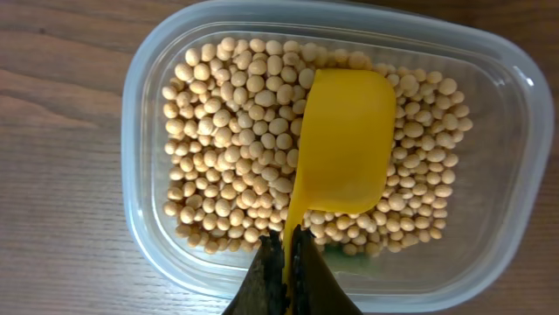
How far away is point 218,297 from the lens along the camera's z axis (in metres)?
0.200

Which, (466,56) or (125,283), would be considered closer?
(466,56)

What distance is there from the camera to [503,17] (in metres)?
0.165

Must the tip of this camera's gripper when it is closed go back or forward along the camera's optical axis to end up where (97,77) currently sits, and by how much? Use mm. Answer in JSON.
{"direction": "forward", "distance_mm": 73}

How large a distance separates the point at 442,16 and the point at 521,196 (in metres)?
0.127

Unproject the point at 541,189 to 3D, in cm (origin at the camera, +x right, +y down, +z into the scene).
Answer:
(17.8, 2.2, 18.8)

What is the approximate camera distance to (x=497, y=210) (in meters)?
0.187

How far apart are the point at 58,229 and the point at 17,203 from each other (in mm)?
31

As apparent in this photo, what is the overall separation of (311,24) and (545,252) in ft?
0.738

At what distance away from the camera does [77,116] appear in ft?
0.568

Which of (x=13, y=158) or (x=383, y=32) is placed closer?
(x=383, y=32)

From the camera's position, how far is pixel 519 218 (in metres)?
0.187

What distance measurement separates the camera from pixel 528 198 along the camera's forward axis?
185mm

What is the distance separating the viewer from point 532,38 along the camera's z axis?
16.8 centimetres

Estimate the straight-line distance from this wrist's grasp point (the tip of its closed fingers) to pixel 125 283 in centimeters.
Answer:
15.9

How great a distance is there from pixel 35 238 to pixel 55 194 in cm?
3.6

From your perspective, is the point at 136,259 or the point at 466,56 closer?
the point at 466,56

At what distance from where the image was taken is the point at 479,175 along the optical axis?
0.184 m

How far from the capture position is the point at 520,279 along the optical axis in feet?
0.665

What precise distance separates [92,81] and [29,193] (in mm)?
87

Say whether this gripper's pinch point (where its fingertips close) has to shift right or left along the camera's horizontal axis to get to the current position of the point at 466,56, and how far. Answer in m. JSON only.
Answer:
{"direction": "right", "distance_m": 0.110}

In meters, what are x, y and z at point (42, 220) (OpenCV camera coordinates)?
(-0.157, 0.043, 0.187)

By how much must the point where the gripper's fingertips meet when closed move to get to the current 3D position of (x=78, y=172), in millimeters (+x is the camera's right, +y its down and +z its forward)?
(-128, -24, 86)

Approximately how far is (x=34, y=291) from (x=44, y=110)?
0.428 ft

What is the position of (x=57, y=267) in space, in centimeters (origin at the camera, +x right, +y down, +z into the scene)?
(-15.3, 7.7, 19.5)
